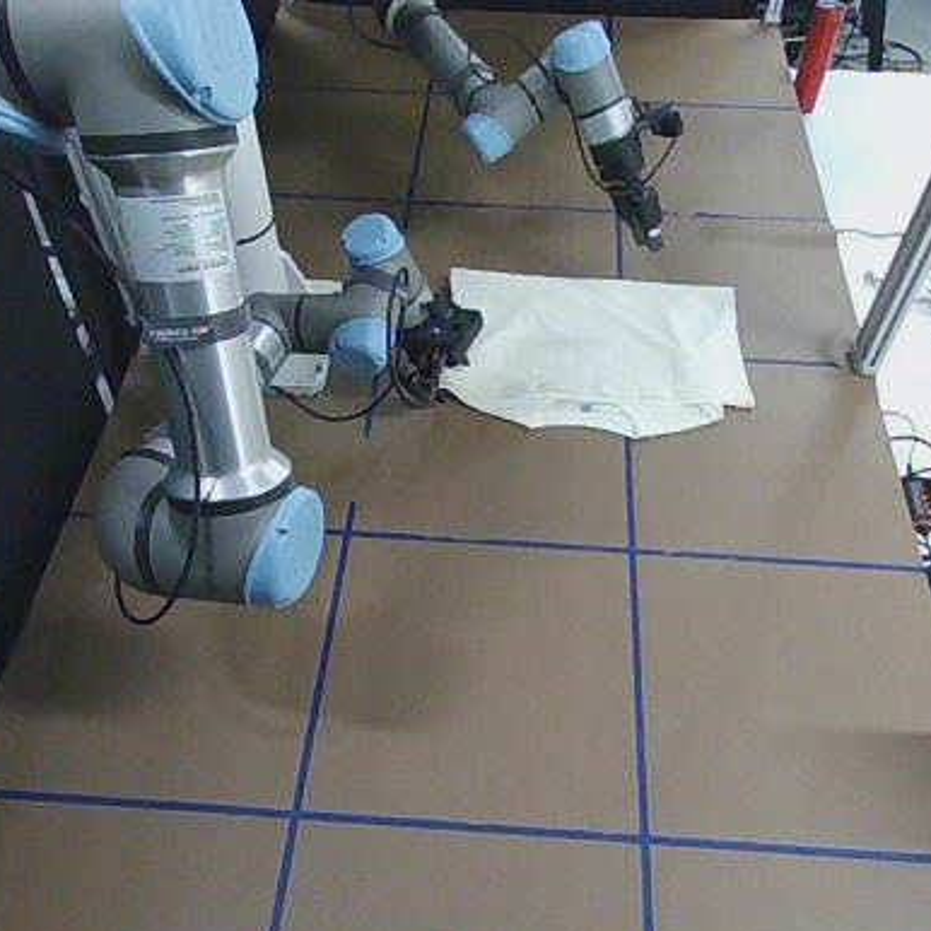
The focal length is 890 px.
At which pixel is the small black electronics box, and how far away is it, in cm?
(924, 495), 138.0 cm
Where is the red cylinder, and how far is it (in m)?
(826, 37), 1.960 m
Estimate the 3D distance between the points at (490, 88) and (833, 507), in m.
0.819
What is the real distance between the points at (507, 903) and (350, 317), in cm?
70.2
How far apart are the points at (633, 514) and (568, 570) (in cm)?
13.8
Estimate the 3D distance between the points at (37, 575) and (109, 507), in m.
0.481
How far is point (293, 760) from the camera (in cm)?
105.8
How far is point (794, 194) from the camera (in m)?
1.738
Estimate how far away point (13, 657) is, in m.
1.140
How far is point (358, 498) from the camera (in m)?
1.289
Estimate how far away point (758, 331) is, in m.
1.498
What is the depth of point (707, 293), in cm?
152.6
